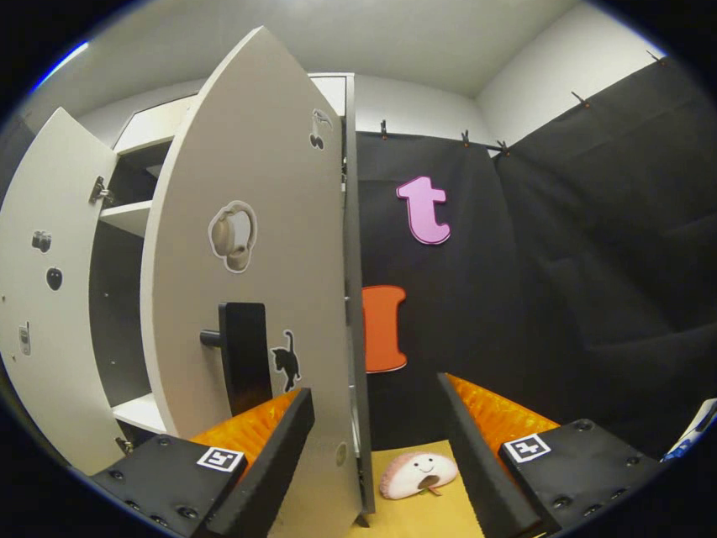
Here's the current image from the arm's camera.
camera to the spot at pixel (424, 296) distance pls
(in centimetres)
85.3 cm
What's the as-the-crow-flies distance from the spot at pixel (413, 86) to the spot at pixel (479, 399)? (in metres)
2.150 m
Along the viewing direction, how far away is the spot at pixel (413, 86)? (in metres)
1.511 m
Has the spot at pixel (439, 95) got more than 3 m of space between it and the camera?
No
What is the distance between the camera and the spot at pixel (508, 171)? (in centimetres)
96.8 cm
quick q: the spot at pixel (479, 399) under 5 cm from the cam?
No
